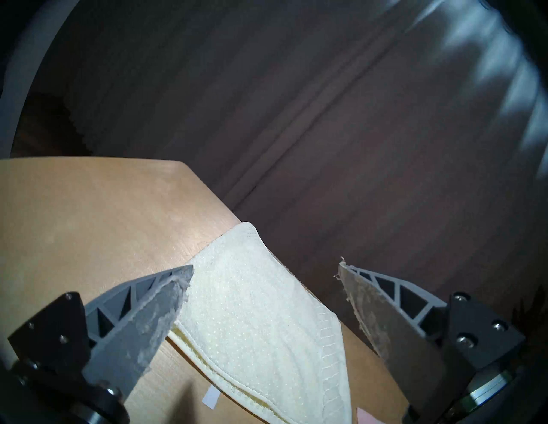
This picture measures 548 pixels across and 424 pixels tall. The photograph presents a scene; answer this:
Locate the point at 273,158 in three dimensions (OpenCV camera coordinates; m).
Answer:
(0.016, -0.262, 1.029)

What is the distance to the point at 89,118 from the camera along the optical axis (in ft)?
3.940

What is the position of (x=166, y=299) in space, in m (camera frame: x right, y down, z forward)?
(-0.045, 0.038, 0.085)

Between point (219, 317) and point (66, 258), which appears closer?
point (66, 258)

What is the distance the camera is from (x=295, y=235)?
3.542 ft

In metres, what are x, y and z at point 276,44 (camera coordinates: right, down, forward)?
(0.031, -0.821, 0.935)

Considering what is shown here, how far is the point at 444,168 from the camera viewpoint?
0.874 m

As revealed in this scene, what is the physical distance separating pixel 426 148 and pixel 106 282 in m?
1.191

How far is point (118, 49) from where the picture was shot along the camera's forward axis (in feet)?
3.548

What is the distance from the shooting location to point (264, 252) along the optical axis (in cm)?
47.5

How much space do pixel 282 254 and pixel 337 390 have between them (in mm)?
820

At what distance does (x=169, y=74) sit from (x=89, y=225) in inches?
47.38

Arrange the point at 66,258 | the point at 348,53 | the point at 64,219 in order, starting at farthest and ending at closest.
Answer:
the point at 348,53
the point at 64,219
the point at 66,258

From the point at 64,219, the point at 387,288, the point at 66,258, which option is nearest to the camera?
the point at 387,288

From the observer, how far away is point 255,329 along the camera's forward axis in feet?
0.928

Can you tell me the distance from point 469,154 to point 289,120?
2.946 feet

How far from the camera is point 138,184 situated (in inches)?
13.34

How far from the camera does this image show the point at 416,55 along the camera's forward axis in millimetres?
833

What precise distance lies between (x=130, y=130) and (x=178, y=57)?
20.24 inches

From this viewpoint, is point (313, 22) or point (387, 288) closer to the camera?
point (387, 288)

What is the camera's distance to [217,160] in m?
1.086

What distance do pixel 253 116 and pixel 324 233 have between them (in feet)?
2.254

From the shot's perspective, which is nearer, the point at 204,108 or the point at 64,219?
the point at 64,219
